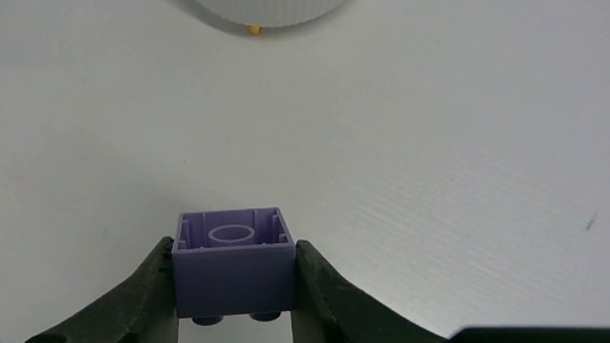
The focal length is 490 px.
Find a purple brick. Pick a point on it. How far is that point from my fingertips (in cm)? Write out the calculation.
Where the fingertips would meet: pixel (236, 253), depth ≈ 14.9 cm
Purple brick: pixel (232, 257), depth ≈ 12.3 cm
Forward = object depth - fingertip depth = 12.3 - 14.9 = -2.6 cm
Right of the fingertips ≈ -0.1 cm
Down from the fingertips ≈ -0.3 cm
Distance = sqrt(forward^2 + right^2 + down^2) = sqrt((-2.6)^2 + (-0.1)^2 + (-0.3)^2) = 2.6 cm
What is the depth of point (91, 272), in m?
0.305
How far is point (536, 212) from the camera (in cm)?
28.7
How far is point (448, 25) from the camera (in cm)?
32.3
